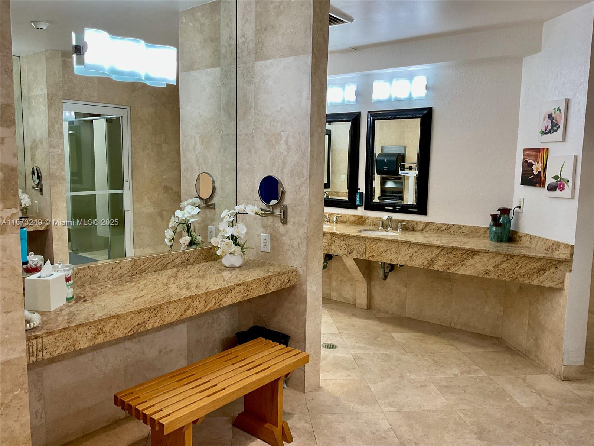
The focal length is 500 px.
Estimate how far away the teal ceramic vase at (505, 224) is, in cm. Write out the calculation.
Opposite edges: (504, 207), (504, 242)
Real size ≈ 29.3 cm
Size in pixels = 242 − 207 = 35 px
Distance = focal length × real size / size in pixels = 500 × 29.3 / 35 = 418.6 cm
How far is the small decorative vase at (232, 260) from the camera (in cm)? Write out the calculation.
Opposite edges: (221, 260), (243, 260)
Real size ≈ 14.4 cm
Size in pixels = 243 − 221 = 22 px
Distance = focal length × real size / size in pixels = 500 × 14.4 / 22 = 327.3 cm
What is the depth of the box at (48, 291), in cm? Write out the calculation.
Opposite edges: (24, 291), (66, 291)
Real size ≈ 19.4 cm
Size in pixels = 66 − 24 = 42 px
Distance = focal length × real size / size in pixels = 500 × 19.4 / 42 = 231.0 cm
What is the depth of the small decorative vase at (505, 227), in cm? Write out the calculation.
Opposite edges: (504, 207), (504, 242)
Real size ≈ 29.2 cm
Size in pixels = 242 − 207 = 35 px
Distance = focal length × real size / size in pixels = 500 × 29.2 / 35 = 417.1 cm
